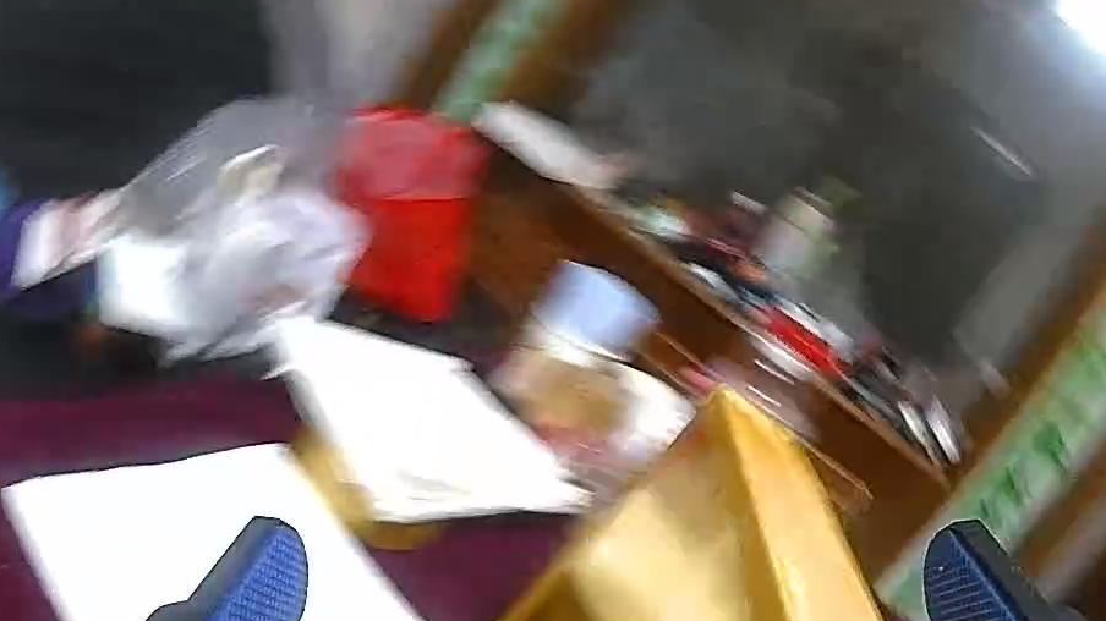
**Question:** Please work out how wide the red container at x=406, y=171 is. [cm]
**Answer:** I'd put it at 20.9 cm.

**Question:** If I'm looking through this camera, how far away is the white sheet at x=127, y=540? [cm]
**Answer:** Depth: 29.5 cm.

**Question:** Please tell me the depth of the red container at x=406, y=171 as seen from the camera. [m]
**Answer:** It's 1.206 m away.

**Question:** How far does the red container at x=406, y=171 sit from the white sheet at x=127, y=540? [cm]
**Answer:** ~97.8 cm

